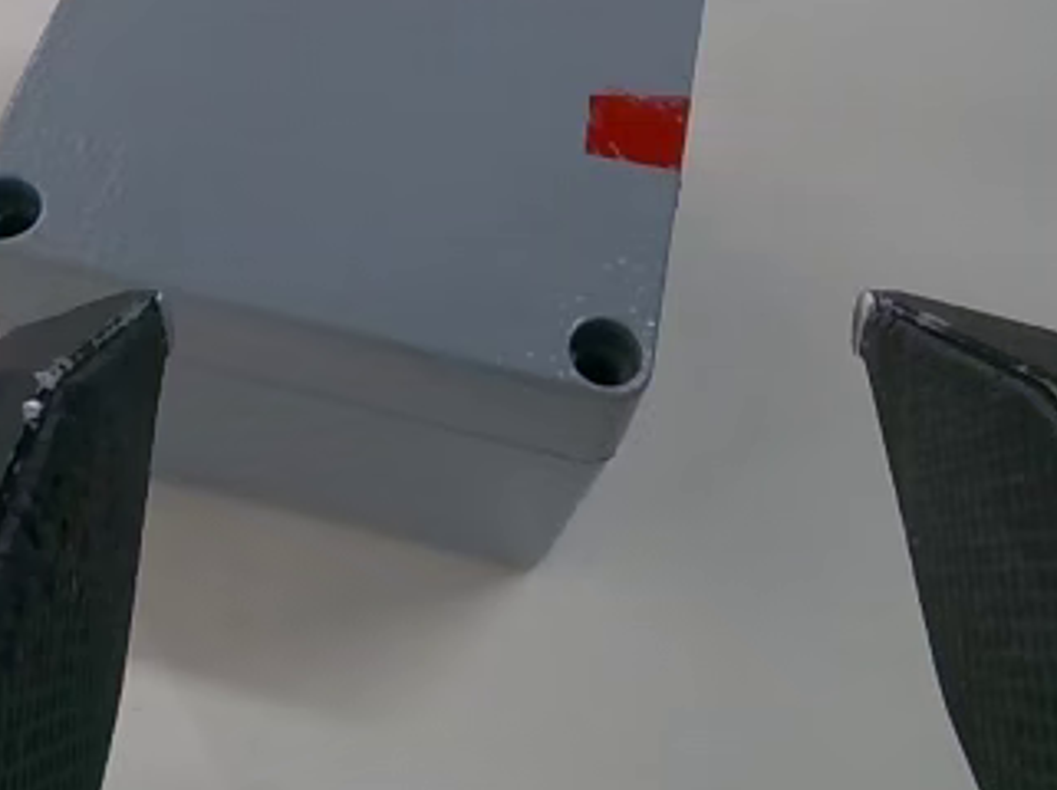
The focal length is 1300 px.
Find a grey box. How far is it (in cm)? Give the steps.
Position in the image: (360, 83)
Endpoints: (28, 71), (670, 232)
Span in the image = √((670 - 28)² + (232 - 71)²) = 662 px
True span ≈ 7.1 cm
Depth = focal length × true span / span in the image = 1300 × 7.1 / 662 = 13.9 cm
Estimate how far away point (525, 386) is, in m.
0.128
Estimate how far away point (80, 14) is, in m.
0.145
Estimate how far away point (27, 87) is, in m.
0.139
